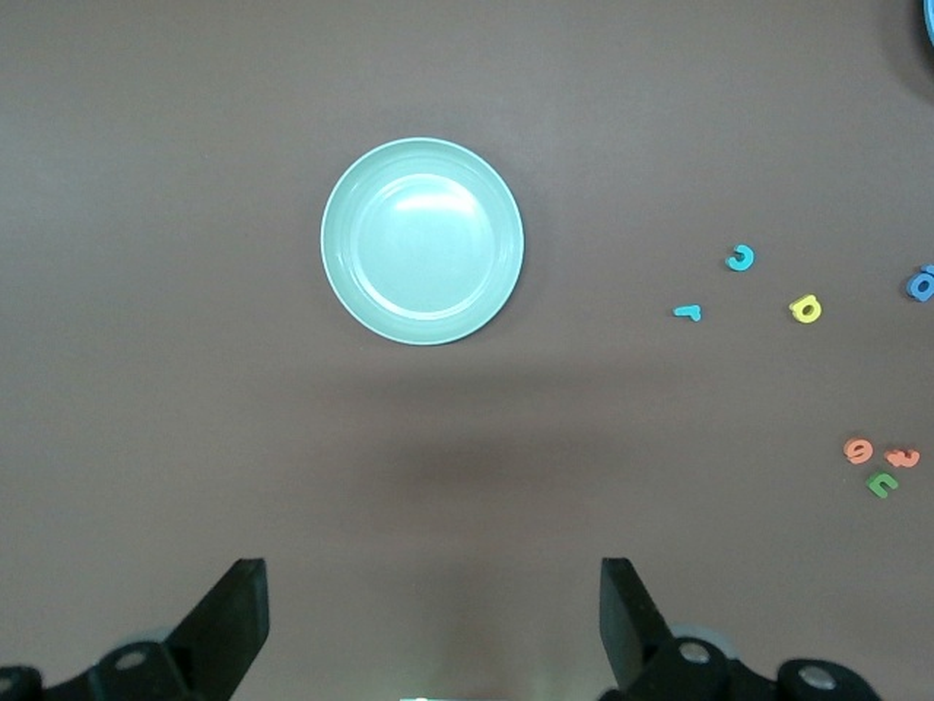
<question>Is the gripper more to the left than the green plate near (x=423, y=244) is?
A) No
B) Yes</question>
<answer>A)</answer>
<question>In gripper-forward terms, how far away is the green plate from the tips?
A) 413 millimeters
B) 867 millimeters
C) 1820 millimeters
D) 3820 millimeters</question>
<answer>A)</answer>
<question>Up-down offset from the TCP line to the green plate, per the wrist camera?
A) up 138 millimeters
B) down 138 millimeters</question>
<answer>A)</answer>
